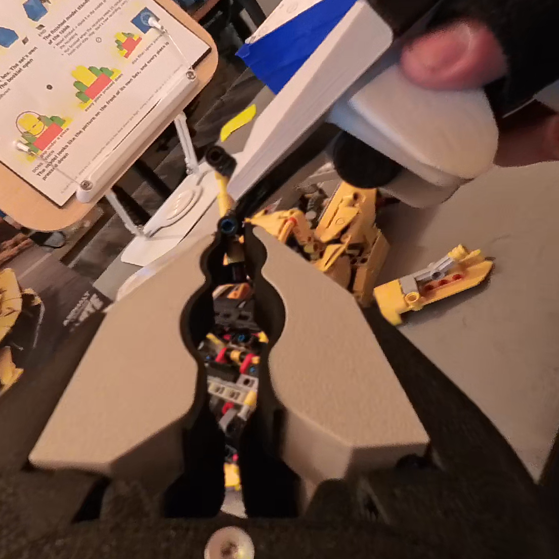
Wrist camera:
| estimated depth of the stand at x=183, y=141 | 23.0 inches |
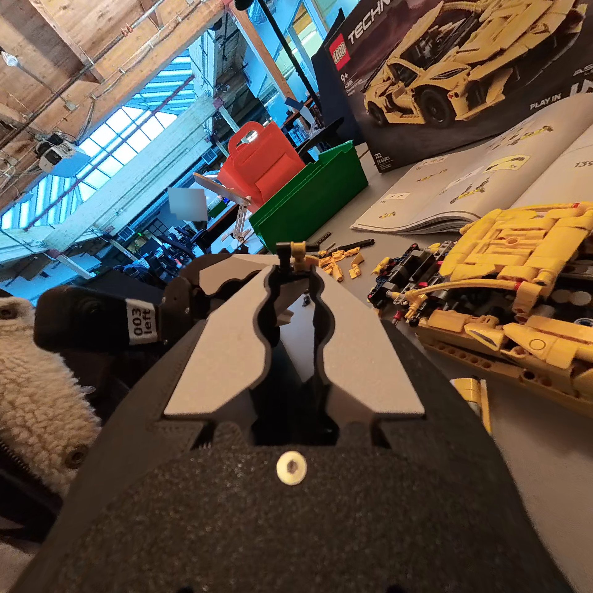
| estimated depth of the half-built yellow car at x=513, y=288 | 5.2 inches |
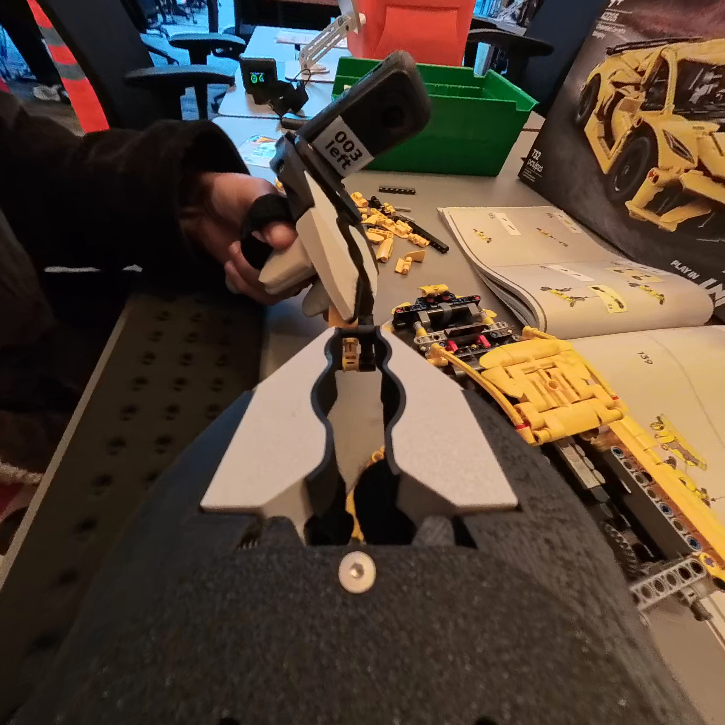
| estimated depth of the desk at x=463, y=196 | 18.3 inches |
